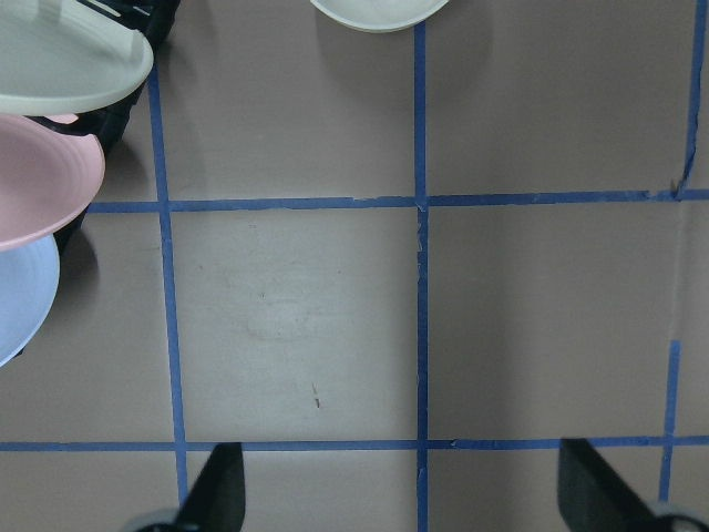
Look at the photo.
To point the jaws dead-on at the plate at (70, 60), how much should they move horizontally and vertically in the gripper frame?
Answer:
left: 24.1 centimetres / up: 19.2 centimetres
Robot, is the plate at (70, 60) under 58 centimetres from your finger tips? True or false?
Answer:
true
